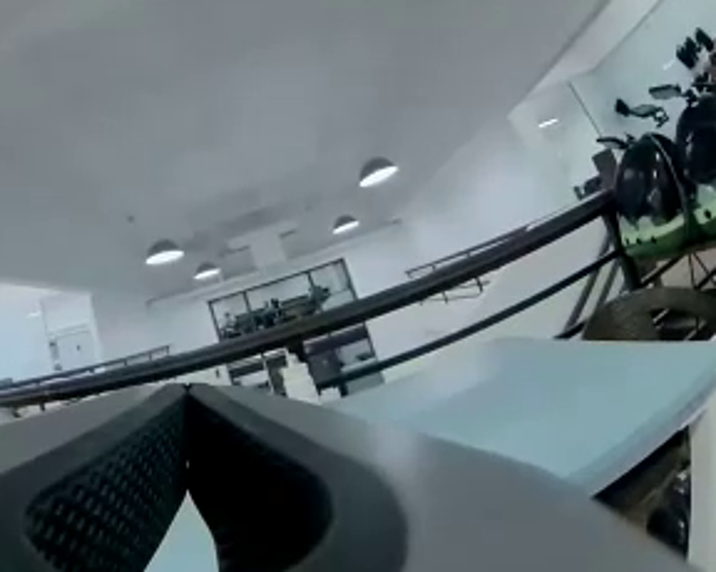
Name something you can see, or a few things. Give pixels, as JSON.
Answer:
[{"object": "table", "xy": [565, 409]}]

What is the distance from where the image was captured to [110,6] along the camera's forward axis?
1.889m

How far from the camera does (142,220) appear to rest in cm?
502.2

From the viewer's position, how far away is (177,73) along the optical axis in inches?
116.27

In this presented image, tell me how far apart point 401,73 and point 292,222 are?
3.428 m

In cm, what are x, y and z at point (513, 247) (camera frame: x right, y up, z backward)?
(60.1, 12.9, -154.8)

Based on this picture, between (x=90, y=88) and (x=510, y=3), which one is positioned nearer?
(x=90, y=88)

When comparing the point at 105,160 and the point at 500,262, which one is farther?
the point at 105,160

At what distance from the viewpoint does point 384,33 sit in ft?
12.195

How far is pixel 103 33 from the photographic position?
207.7cm

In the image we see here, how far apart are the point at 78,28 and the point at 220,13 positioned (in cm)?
125.2

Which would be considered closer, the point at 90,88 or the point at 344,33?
the point at 90,88

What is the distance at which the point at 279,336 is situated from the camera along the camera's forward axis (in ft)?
4.423

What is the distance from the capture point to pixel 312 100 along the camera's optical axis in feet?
14.134

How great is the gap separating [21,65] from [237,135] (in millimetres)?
2746

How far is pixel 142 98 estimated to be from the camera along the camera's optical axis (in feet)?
9.857

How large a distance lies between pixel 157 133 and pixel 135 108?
52.1 cm

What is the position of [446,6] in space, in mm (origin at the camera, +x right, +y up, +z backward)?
(1192, 2840, -3602)
